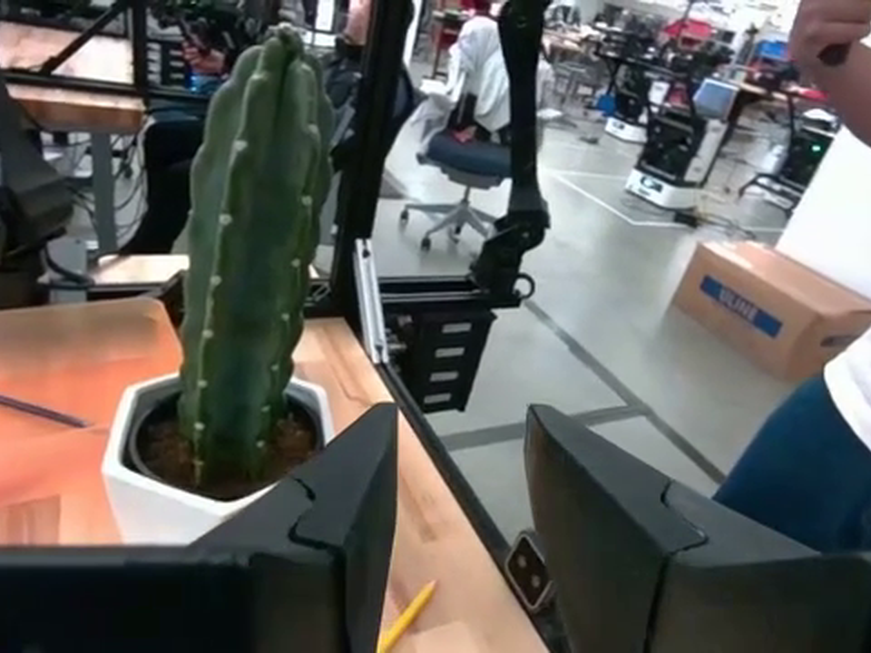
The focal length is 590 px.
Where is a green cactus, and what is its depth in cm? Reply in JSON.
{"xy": [262, 173], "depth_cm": 26.9}
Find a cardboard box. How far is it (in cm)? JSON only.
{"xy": [782, 311], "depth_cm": 281.6}
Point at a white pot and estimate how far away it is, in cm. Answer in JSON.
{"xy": [166, 516], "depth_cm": 31.9}
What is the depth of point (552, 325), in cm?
287.3
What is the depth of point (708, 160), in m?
5.117
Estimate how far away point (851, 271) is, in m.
3.020
